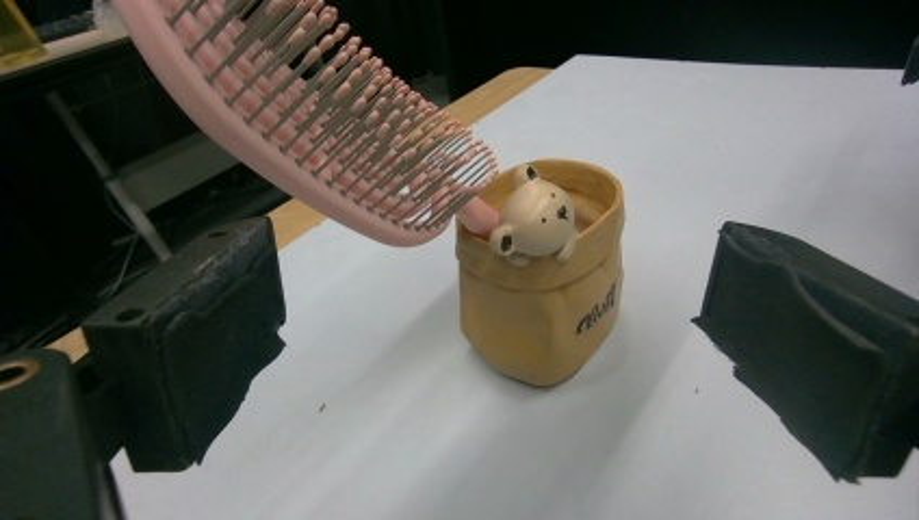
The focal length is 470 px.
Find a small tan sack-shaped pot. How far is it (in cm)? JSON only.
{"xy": [538, 308], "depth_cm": 19.3}
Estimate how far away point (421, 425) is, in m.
0.219
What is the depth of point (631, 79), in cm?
50.2
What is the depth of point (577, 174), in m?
0.227
